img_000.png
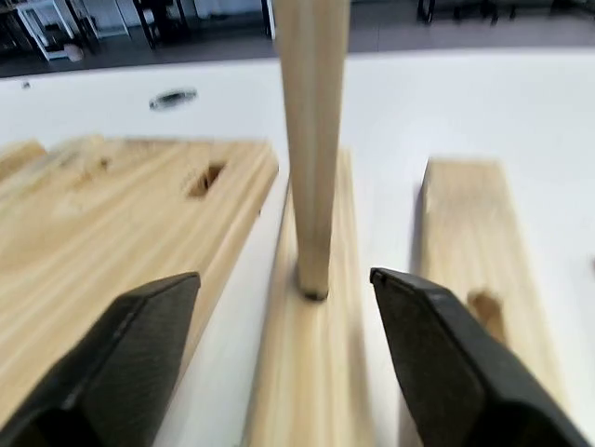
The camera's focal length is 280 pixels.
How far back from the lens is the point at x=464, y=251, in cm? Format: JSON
{"value_cm": 11.7}
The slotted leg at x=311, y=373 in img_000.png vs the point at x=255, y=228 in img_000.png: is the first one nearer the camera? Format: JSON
{"value": true}
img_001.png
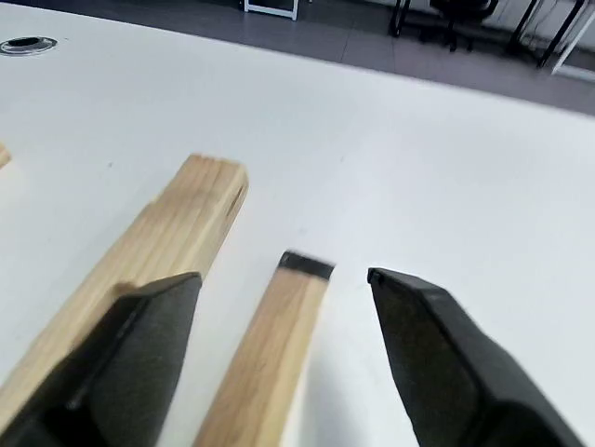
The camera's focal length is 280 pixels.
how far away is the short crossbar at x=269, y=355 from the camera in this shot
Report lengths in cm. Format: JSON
{"value_cm": 10.1}
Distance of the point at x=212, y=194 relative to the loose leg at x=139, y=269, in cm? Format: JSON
{"value_cm": 5.0}
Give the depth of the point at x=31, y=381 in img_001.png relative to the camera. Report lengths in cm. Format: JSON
{"value_cm": 8.7}
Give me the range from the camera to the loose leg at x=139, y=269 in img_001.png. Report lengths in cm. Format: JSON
{"value_cm": 11.4}
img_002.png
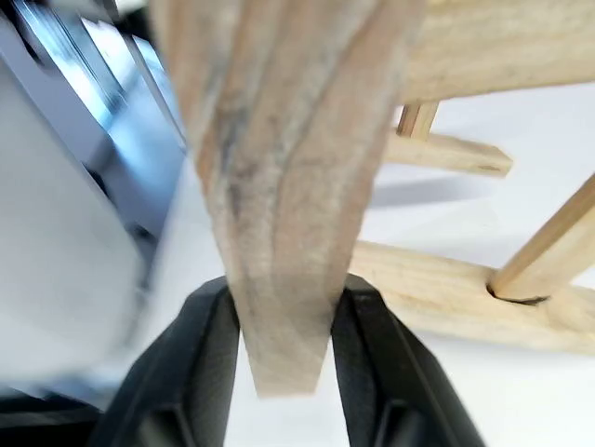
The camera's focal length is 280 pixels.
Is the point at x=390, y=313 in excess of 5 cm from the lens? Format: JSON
{"value": true}
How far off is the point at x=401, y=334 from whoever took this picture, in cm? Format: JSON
{"value_cm": 6.3}
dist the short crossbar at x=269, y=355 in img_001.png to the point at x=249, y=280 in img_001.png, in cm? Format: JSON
{"value_cm": 4.5}
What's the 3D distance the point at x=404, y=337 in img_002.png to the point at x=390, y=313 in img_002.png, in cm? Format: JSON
{"value_cm": 0.6}
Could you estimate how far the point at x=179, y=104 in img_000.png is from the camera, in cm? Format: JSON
{"value_cm": 30.1}
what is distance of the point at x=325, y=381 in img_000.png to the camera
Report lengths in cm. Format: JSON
{"value_cm": 9.2}
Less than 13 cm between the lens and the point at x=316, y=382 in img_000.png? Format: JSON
{"value": true}
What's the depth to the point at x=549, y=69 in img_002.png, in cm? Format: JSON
{"value_cm": 6.4}
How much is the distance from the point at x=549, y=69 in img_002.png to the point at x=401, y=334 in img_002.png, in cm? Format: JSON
{"value_cm": 7.0}
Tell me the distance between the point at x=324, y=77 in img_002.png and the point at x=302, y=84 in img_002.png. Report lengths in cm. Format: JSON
{"value_cm": 0.4}
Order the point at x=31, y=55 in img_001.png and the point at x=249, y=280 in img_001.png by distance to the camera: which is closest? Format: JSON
{"value": "point at x=249, y=280 in img_001.png"}
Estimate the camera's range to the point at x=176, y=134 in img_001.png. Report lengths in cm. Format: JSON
{"value_cm": 20.5}
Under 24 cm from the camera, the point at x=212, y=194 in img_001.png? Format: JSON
{"value": true}
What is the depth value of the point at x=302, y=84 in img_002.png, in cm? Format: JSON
{"value_cm": 5.1}
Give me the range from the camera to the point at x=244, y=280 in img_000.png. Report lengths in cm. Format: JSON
{"value_cm": 13.9}
